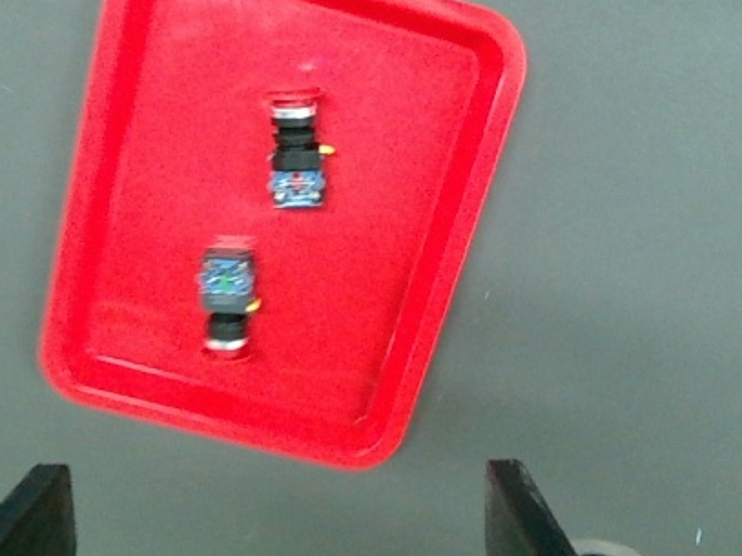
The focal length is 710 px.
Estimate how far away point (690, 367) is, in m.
0.528
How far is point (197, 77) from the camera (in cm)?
47.2
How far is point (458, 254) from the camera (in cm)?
47.6
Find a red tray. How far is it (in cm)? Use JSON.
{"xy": [217, 22], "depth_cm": 46.3}
